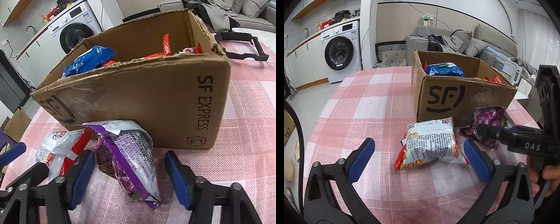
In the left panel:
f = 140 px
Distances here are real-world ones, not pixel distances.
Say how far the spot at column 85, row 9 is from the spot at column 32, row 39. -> 1.192 m
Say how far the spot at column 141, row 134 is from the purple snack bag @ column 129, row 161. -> 0.028 m
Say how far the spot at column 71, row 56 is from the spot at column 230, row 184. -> 0.300 m
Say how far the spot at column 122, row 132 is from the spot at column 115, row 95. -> 0.027 m
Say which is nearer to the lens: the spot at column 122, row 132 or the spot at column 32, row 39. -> the spot at column 122, row 132
